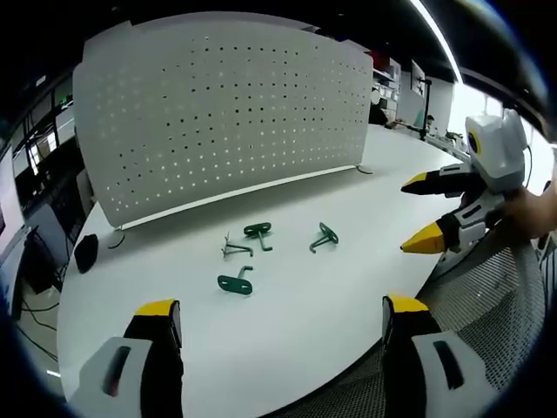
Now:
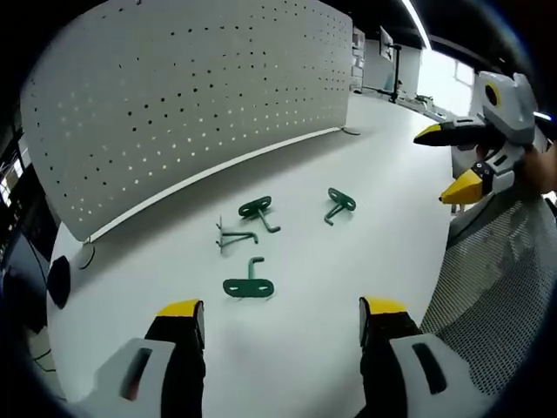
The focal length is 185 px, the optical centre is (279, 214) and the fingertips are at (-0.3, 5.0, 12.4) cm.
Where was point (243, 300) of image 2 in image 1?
[229, 293]
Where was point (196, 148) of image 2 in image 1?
[220, 173]
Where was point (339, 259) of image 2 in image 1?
[313, 279]
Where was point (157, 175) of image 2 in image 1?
[187, 190]
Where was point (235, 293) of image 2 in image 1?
[225, 286]
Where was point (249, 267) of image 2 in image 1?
[241, 271]
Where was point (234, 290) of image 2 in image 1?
[224, 284]
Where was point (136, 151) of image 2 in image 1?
[172, 168]
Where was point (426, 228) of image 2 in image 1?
[403, 268]
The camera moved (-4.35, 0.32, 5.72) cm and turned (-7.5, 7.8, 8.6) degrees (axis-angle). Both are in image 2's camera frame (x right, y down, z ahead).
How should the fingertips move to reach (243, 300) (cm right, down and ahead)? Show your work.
In image 1: (229, 293)
Lens distortion: small
Corrected for the turn = (229, 293) rotated by (7.5, -7.8, -8.6) degrees = (215, 277)
Disparity in x = 215 - 243 = -28 px
Pixels from centre = 215 - 279 = -64 px
Depth = (focal length * move right - pixels from centre * move ahead) / disparity = (185 * (-4.35) - (-64) * 5.72) / (-28) = (-804.75 - (-366.08)) / (-28) = -438.67 / (-28) = 15.7 cm
Right of the camera ≈ -3.4 cm
Down from the camera ≈ 7.9 cm
From the fingertips = (right, down, depth) - fingertips = (-3.4, 7.9, 15.7) - (-0.3, 5.0, 12.4) = (-3.1, 2.9, 3.3) cm
Between the fingers? no
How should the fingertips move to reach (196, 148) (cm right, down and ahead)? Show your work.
In image 1: (220, 173)
Lens distortion: too large to triangulate
Depth ≈ 26.5 cm
Right of the camera ≈ -13.6 cm
Down from the camera ≈ -10.8 cm
From the fingertips = (right, down, depth) - fingertips = (-13.6, -10.8, 26.5) - (-0.3, 5.0, 12.4) = (-13.3, -15.8, 14.1) cm
Between the fingers? no
